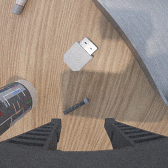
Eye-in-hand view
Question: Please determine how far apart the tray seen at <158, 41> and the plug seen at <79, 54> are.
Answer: 3.7in

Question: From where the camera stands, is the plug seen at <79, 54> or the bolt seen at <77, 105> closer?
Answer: The plug

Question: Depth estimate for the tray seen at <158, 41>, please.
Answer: 4.8in

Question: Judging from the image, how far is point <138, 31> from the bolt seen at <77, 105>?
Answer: 4.6in

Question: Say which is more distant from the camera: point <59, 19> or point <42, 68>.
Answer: Point <42, 68>

